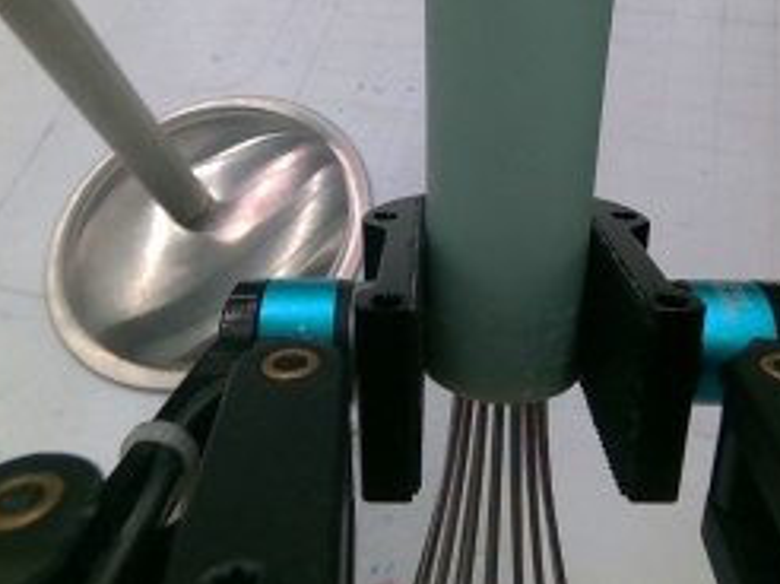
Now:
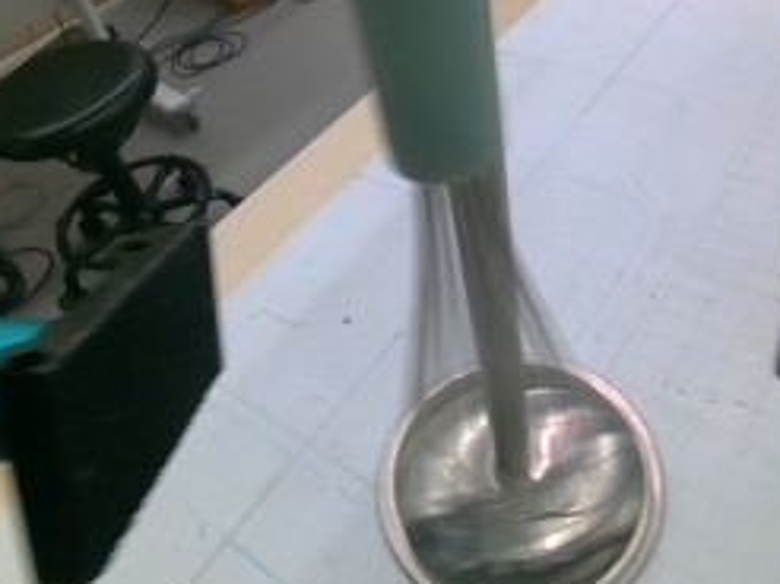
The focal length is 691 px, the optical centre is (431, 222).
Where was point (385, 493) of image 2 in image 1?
[54, 298]
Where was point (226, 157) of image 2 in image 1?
out of view
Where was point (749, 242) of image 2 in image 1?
out of view
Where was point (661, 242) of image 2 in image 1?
out of view
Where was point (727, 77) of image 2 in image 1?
out of view
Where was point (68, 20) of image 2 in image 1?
out of view
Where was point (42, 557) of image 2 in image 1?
on the gripper
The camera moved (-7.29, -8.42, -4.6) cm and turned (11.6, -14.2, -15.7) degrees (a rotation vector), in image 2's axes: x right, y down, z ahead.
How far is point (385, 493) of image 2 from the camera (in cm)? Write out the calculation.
In image 1: (54, 298)
Lens distortion: small
Without the rotation = (54, 298) rotated by (-11.6, 14.2, 15.7) degrees = (221, 352)
Disparity in x = 221 - 385 = -164 px
Pixels from centre = 221 - 431 = -210 px
Depth = (focal length * move right - pixels from centre * move ahead) / disparity = (691 * (-7.29) - (-210) * (-4.6)) / (-164) = (-5037.39 - 966) / (-164) = -6003.39 / (-164) = 36.6 cm
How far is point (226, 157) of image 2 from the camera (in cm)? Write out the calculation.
In image 1: out of view, so can't triangulate
Depth by eye: about 168.2 cm
